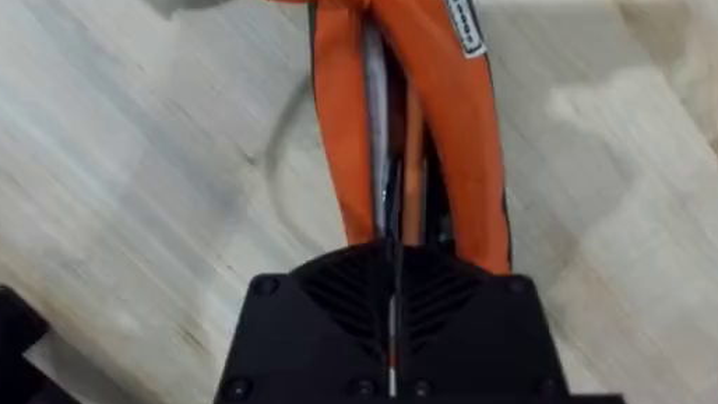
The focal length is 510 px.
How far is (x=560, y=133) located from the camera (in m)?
0.29

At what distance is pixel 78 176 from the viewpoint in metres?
0.33

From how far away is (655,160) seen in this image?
0.937ft

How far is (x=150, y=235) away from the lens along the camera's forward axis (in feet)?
1.12

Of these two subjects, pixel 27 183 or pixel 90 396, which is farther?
pixel 90 396

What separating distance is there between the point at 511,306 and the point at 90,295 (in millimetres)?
321

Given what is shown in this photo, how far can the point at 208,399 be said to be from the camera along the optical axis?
0.38 metres

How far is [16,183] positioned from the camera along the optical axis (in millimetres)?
342

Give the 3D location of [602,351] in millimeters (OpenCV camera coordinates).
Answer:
(162, 100, 330)

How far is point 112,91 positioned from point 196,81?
5.2 cm

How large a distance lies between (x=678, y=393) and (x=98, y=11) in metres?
0.44

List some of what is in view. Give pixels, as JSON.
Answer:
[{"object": "thin dark pen", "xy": [393, 203]}]

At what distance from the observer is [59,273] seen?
1.185 ft

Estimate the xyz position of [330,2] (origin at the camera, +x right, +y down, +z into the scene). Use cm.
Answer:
(-1.1, -7.7, 19.9)

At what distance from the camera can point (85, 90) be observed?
0.32 m

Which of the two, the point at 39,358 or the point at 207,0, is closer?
the point at 207,0

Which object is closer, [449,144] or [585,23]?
[449,144]

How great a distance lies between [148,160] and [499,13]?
22.5 cm
